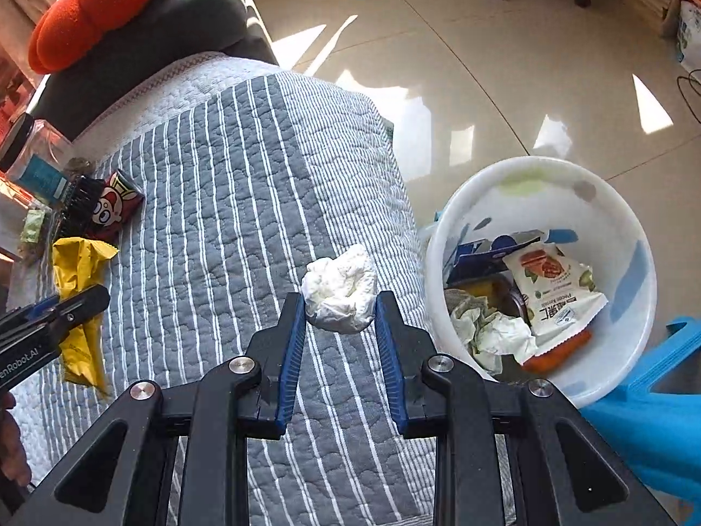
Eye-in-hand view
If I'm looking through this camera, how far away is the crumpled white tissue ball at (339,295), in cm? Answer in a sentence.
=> From where the picture was taken, the crumpled white tissue ball at (339,295) is about 12.0 centimetres away.
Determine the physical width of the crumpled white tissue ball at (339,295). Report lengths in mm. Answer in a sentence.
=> The real-world width of the crumpled white tissue ball at (339,295) is close to 28 millimetres.
